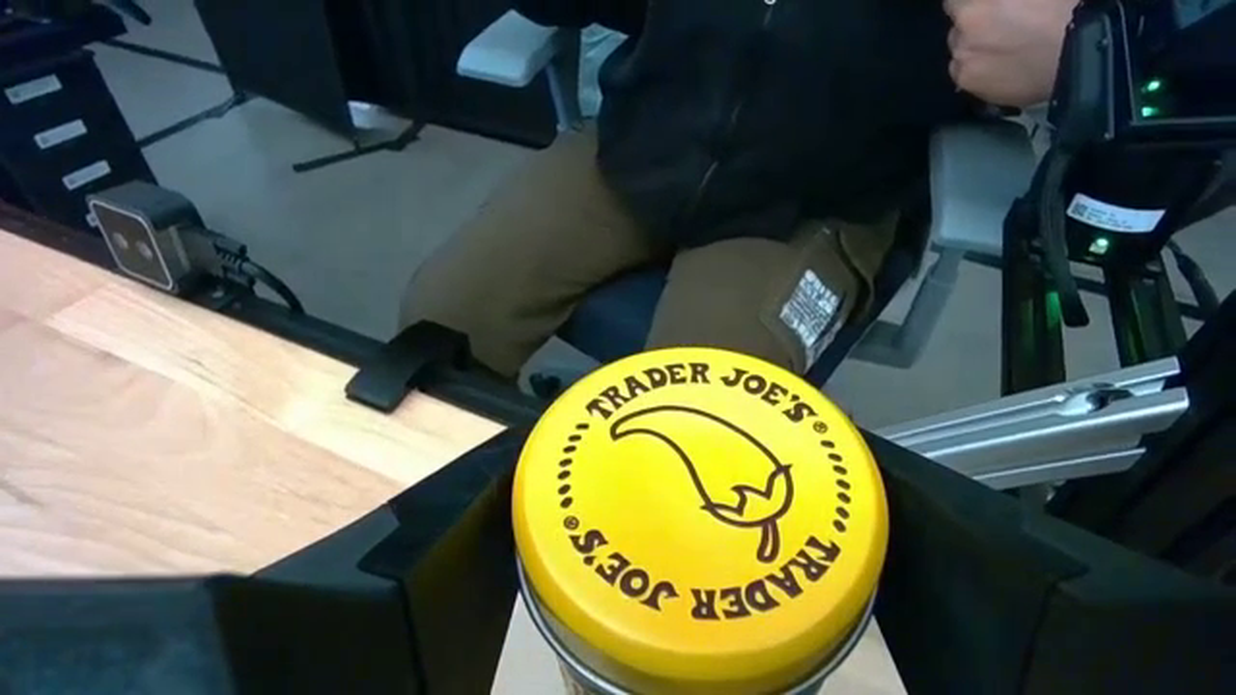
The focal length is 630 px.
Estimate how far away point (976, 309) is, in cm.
151.4
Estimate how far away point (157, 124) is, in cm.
232.4
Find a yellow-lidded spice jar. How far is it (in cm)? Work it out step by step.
Position in the image: (702, 506)
Edges: (512, 521), (889, 521)
Apparent size = 889 − 512 = 377 px
True size ≈ 4.5 cm
Distance from the camera = focal length × true size ÷ apparent size = 630 × 4.5 ÷ 377 = 7.5 cm
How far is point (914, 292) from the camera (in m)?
1.08
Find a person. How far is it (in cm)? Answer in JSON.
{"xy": [734, 174], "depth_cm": 74.1}
